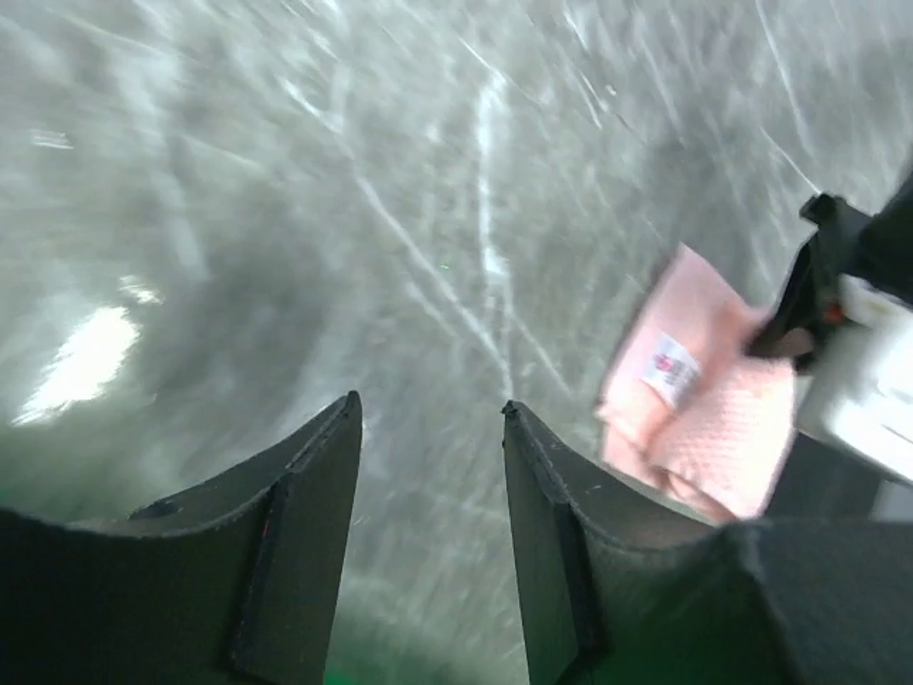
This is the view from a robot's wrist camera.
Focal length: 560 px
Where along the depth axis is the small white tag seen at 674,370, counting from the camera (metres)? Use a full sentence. The depth of the small white tag seen at 674,370 is 0.330 m.
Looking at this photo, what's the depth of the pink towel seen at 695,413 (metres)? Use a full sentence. The z-distance from the camera to the pink towel is 0.313 m.
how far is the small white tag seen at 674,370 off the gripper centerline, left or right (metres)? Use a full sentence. I need to move sideways to line up with the small white tag seen at 674,370, and the move is 0.134 m to the right.
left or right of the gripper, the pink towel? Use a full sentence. Relative to the end effector, the pink towel falls on the right.
